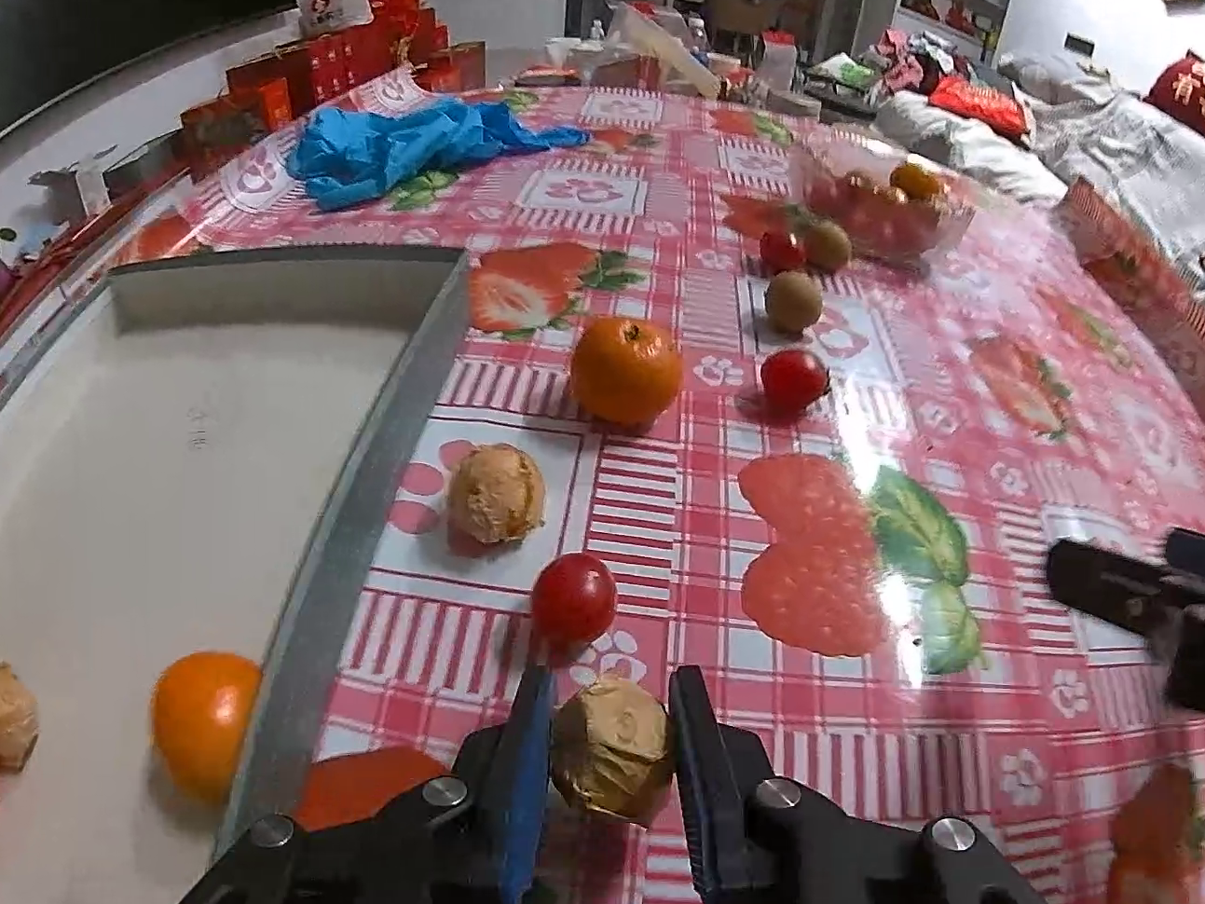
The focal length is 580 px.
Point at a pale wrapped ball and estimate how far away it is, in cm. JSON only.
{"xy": [497, 492], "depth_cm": 14.8}
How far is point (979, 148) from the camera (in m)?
1.20
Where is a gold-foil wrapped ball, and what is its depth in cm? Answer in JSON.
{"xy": [613, 756], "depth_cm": 9.6}
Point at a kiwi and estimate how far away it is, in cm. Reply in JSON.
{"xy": [791, 301], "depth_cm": 22.1}
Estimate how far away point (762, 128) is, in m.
0.45
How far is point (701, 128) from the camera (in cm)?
42.9
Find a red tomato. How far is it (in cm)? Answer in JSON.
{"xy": [575, 595], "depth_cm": 13.5}
